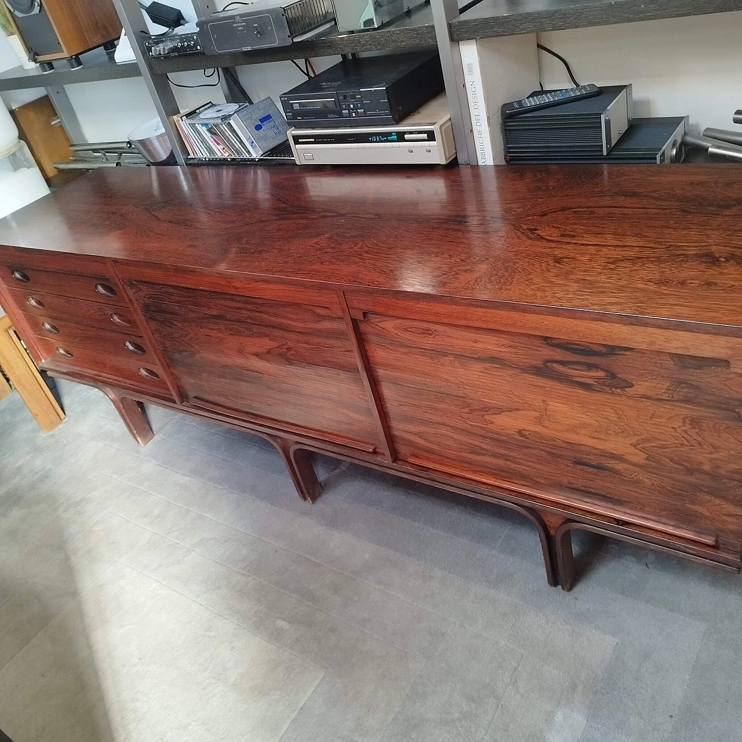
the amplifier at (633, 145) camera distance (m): 2.4
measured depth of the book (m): 2.5
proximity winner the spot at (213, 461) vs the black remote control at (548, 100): black remote control at (548, 100)
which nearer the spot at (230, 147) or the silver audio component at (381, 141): silver audio component at (381, 141)
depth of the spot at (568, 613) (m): 2.4
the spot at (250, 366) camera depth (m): 2.7
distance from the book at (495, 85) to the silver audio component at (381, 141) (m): 0.3
